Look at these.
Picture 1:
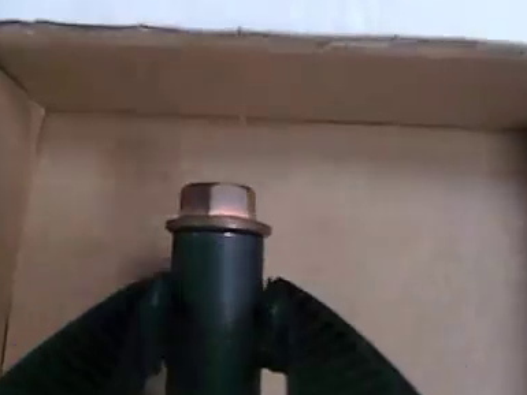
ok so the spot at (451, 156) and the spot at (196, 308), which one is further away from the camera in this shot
The spot at (451, 156)

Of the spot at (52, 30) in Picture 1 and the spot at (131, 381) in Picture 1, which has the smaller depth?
The spot at (131, 381) in Picture 1

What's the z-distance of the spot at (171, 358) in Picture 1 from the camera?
12.7 centimetres

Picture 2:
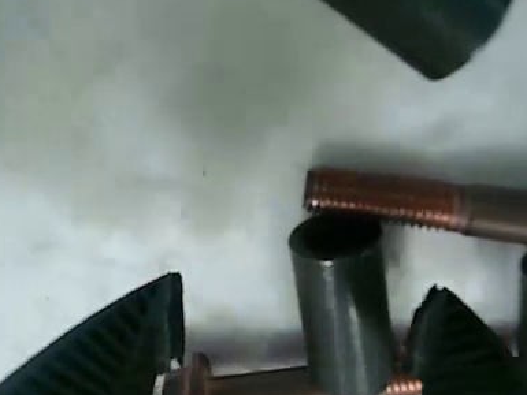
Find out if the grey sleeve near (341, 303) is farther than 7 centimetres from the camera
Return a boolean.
True

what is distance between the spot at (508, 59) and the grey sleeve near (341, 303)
5.8 centimetres

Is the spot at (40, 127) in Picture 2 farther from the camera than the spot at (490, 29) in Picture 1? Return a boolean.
False

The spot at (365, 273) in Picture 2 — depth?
12.9 centimetres

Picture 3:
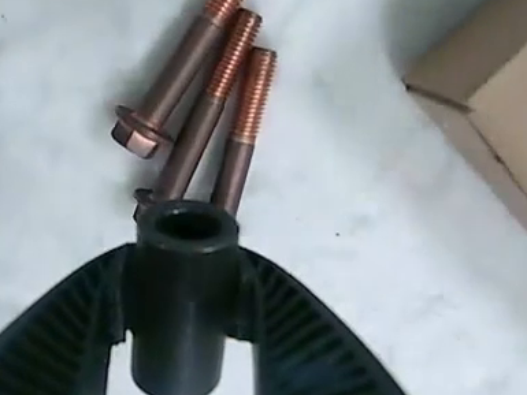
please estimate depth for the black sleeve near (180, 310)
11.6 centimetres

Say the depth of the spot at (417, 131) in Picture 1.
18.2 centimetres

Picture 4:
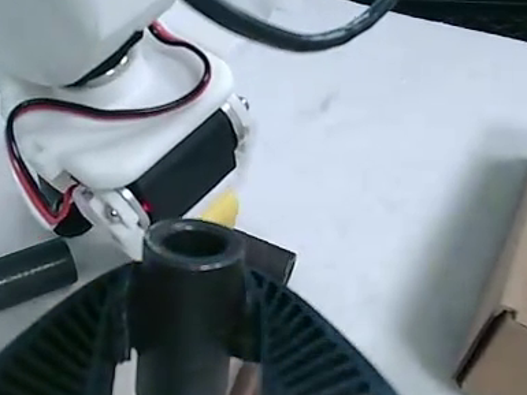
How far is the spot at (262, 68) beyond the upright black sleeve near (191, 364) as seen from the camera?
27.1 centimetres

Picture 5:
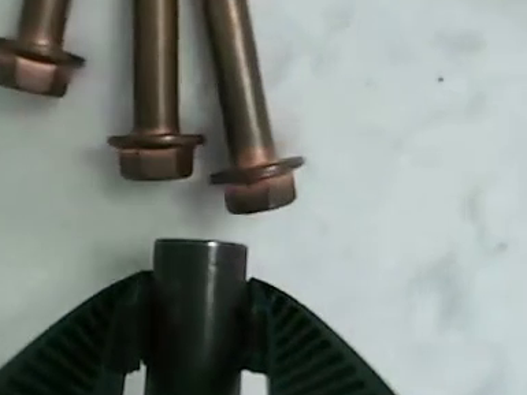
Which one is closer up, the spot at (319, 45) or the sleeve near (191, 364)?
The sleeve near (191, 364)

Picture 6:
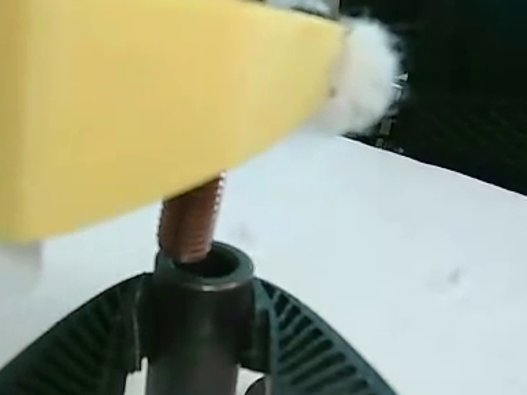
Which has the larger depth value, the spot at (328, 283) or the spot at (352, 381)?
The spot at (328, 283)

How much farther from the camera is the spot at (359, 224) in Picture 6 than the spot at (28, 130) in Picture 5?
25.1 centimetres

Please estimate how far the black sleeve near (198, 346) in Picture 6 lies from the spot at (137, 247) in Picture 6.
22.4 centimetres

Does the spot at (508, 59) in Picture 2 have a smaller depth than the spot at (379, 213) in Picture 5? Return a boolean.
True

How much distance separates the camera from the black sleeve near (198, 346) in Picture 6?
11.7 centimetres

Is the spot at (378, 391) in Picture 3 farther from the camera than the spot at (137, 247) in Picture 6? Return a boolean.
False

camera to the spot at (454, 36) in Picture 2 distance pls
11.5 centimetres

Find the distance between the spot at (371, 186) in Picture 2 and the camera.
13.1 centimetres

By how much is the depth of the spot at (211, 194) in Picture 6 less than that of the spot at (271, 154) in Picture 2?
2.6 centimetres

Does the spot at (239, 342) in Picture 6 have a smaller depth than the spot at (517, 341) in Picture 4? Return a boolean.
True

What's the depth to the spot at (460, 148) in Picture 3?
20.4 centimetres

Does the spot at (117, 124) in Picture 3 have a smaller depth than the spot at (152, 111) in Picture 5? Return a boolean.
False

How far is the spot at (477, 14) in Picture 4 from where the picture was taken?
73.7 centimetres

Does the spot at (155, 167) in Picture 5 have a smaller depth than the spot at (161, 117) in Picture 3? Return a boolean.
True

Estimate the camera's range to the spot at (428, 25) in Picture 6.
77.3 centimetres

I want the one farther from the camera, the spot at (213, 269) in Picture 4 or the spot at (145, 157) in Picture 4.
The spot at (145, 157) in Picture 4

